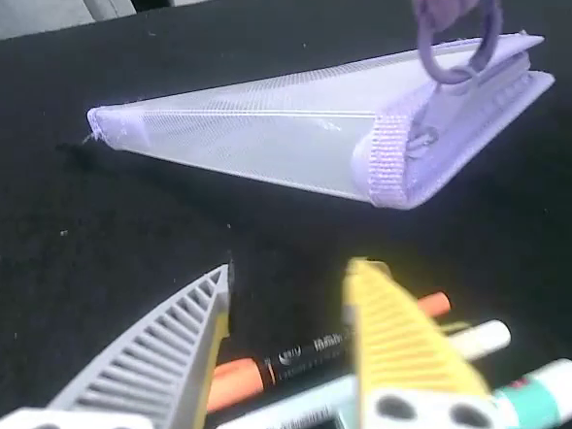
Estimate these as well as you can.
Is the orange marker located at (246, 376) nearer than 0.4 m to the camera or not? True or false?
Answer:
true
From where this photo was taken, how far away is the surface at (29, 315)? Give it in m. Digits only.
Answer:
0.223
I want to know how far the orange marker located at (246, 376) is from the surface at (292, 405). Give it in m. Digits only.
Answer:
0.023
What's the distance from my viewpoint to the surface at (523, 157)? Give it in m. Digits only.
Answer:
0.302
From where the camera is, is the surface at (179, 342) the more distant one compared to the surface at (292, 405)? True or false?
Answer:
false
